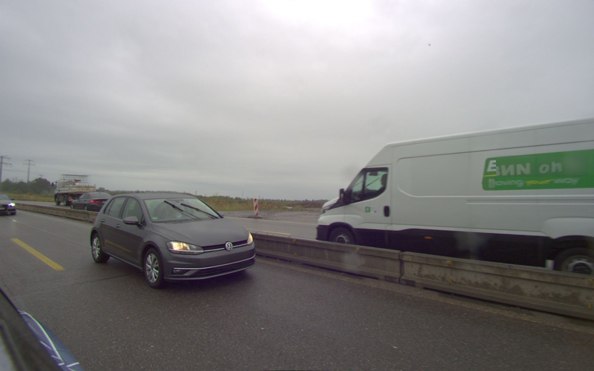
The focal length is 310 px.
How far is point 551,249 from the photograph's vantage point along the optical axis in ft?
15.1

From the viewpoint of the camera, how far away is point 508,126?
16.8 feet

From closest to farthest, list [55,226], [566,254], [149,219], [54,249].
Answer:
[566,254], [149,219], [54,249], [55,226]

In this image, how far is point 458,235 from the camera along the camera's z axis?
5480 millimetres

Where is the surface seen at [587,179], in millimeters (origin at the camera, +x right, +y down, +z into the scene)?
(4264, -71, 4453)

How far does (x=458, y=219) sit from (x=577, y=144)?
1.96 meters

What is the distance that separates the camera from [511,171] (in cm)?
504

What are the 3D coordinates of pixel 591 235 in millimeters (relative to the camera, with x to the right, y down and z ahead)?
(4221, 695, 4358)

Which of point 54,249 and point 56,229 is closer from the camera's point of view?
point 54,249

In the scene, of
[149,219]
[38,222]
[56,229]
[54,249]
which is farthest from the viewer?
[38,222]

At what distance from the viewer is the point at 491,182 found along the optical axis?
523 centimetres

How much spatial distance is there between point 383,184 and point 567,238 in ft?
9.85

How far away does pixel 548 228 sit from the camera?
467 centimetres

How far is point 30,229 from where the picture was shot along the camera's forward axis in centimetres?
1280

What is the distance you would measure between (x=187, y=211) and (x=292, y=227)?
283 inches

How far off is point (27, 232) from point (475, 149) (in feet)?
48.5

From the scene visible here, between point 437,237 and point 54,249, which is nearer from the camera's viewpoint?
point 437,237

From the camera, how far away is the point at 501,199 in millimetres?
5097

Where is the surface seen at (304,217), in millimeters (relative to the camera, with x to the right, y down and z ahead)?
(793, 2110, 20229)

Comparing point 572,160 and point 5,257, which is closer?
point 572,160

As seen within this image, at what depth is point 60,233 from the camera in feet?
37.7

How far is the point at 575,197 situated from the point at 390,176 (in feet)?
9.30

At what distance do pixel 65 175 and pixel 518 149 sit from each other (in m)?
40.1
